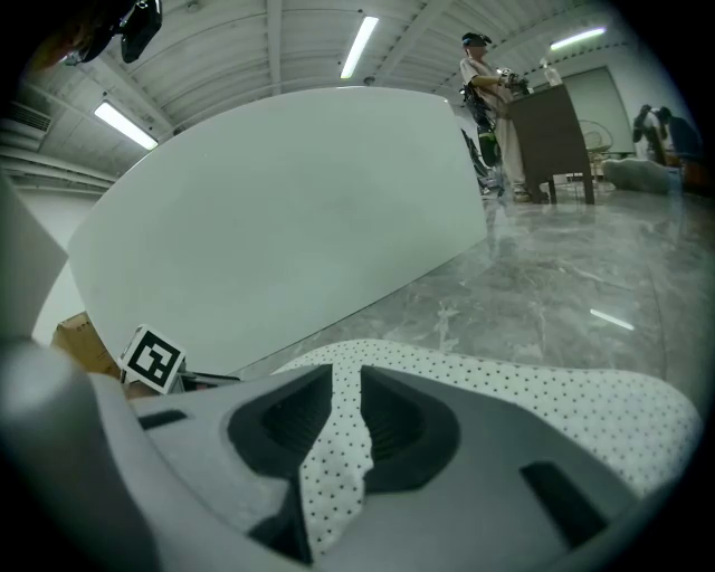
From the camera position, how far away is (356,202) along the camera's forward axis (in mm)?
360

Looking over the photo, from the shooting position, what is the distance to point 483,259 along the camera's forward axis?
0.408 meters

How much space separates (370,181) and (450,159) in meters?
0.328

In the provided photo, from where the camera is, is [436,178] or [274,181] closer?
[274,181]

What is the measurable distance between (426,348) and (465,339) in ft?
0.202

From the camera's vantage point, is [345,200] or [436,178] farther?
[436,178]

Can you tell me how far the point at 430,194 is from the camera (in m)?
0.420

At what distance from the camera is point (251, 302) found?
33.2 cm

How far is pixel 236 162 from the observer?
10.08 inches

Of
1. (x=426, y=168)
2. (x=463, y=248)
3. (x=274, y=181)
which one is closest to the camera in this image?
(x=274, y=181)

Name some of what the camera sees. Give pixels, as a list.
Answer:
- mat (335, 457)
- brown cabinet (559, 129)

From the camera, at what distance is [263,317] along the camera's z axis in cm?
34.8

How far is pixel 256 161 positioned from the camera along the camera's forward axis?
0.885 feet

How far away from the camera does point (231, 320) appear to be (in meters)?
0.324

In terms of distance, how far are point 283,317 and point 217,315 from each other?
0.484 ft

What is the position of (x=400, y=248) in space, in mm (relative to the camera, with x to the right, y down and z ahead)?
(134, -97, 423)

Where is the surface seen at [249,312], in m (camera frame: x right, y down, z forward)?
(-0.215, 0.057, 0.335)

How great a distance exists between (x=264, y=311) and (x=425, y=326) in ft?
1.075
